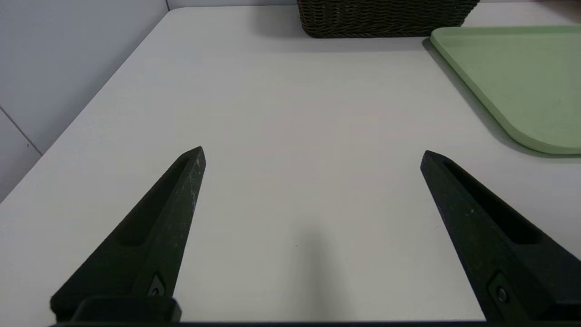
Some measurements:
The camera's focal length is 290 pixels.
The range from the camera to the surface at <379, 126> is 11.1 inches.
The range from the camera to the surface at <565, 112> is 11.4 inches.
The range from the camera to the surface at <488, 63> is 14.4 inches.
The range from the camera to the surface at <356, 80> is 13.6 inches.
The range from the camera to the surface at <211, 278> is 7.0 inches.
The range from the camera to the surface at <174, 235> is 3.5 inches.
